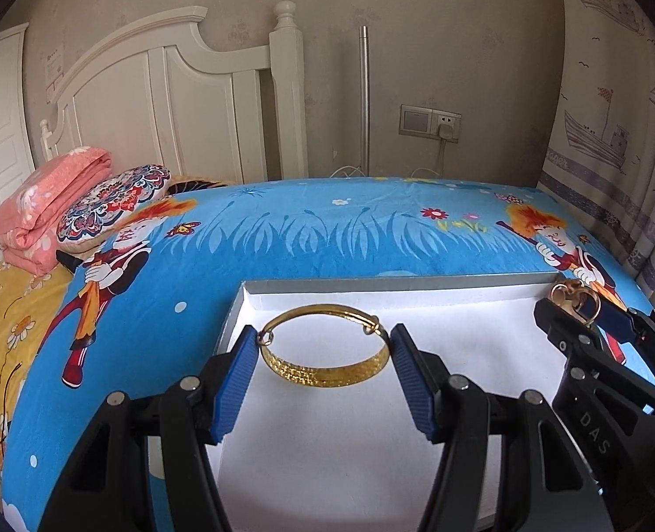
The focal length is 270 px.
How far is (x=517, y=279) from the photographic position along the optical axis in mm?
192

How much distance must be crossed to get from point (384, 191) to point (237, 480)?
14.89 inches

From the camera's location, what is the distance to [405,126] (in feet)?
2.12

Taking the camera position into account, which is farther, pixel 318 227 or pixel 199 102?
pixel 199 102

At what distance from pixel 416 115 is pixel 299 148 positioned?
333 mm

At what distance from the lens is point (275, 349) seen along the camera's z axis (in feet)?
0.58

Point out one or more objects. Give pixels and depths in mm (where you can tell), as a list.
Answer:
- white tray (255, 301): 196 mm
- gold bangle (325, 372)

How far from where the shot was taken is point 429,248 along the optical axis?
0.886ft

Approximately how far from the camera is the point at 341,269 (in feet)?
0.82

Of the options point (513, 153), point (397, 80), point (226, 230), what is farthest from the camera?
point (513, 153)

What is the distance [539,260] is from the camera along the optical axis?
0.26 metres

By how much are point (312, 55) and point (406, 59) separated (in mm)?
247

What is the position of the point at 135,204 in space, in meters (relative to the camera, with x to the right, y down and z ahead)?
(-0.424, -0.136, 0.479)

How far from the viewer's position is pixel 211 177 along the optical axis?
2.568 ft

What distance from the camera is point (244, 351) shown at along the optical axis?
92 mm

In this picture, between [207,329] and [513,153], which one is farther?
[513,153]

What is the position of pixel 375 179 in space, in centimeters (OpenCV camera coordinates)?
(7.6, -13.8, 41.2)

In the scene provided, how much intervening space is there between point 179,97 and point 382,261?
0.80m
